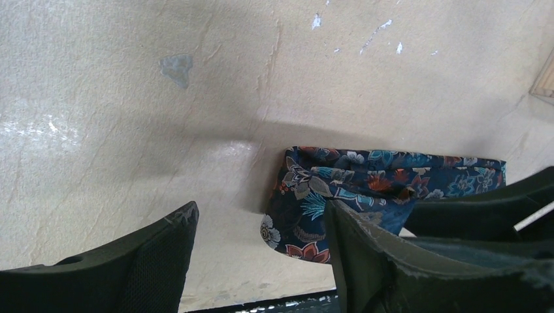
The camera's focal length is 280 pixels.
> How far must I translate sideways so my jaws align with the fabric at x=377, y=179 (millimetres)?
Right: 83 millimetres
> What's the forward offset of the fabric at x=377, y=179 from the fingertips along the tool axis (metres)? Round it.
About 0.05 metres
